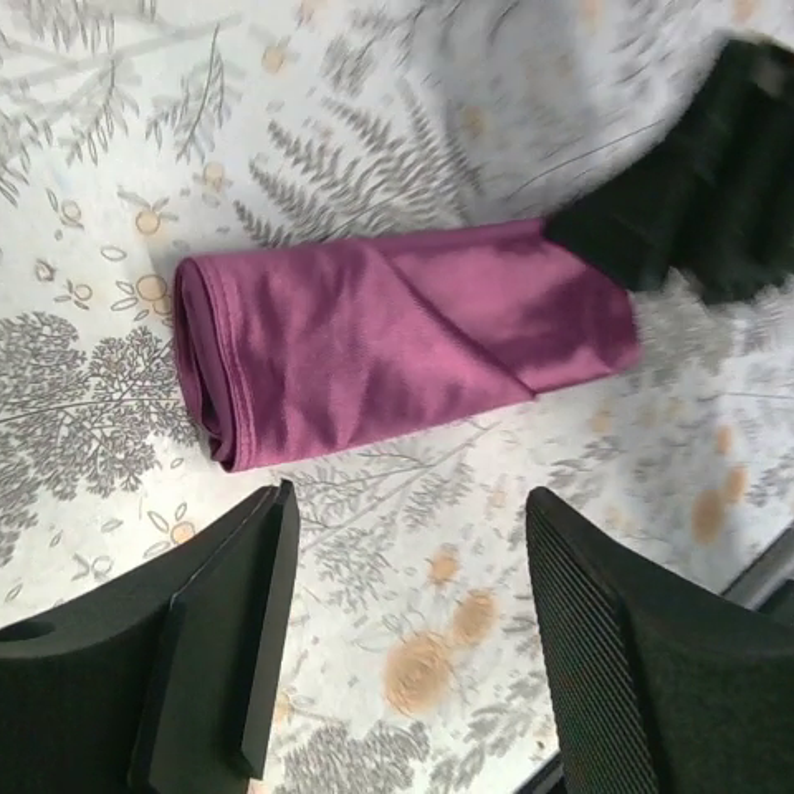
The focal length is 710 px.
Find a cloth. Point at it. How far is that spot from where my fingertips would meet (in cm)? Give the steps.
Where the fingertips would meet: pixel (406, 494), depth: about 14.9 cm
Cloth: pixel (358, 339), depth: about 30.4 cm
Forward = object depth - fingertip depth = 30.4 - 14.9 = 15.5 cm
Right of the fingertips: about -2.3 cm
Down from the fingertips: about -4.6 cm
Straight-line distance = sqrt(forward^2 + right^2 + down^2) = sqrt(15.5^2 + (-2.3)^2 + (-4.6)^2) = 16.3 cm
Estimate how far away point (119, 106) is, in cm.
25.6
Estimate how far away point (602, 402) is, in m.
0.430
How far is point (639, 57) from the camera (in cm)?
43.1
